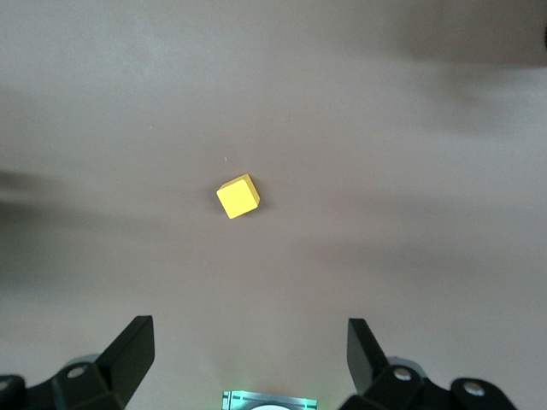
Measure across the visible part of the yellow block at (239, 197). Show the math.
True size ≈ 5.3 cm
Endpoints: (231, 181), (246, 212)
Size in pixels = √((246 − 231)² + (212 − 181)²) = 34 px
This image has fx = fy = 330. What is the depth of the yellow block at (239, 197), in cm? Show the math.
Distance from the camera = focal length × true size ÷ size in pixels = 330 × 5.3 ÷ 34 = 51.4 cm
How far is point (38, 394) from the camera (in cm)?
10.3
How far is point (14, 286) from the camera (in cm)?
62.9
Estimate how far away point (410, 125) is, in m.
0.523
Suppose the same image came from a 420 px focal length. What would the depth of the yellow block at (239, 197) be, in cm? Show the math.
Distance from the camera = focal length × true size ÷ size in pixels = 420 × 5.3 ÷ 34 = 65.5 cm
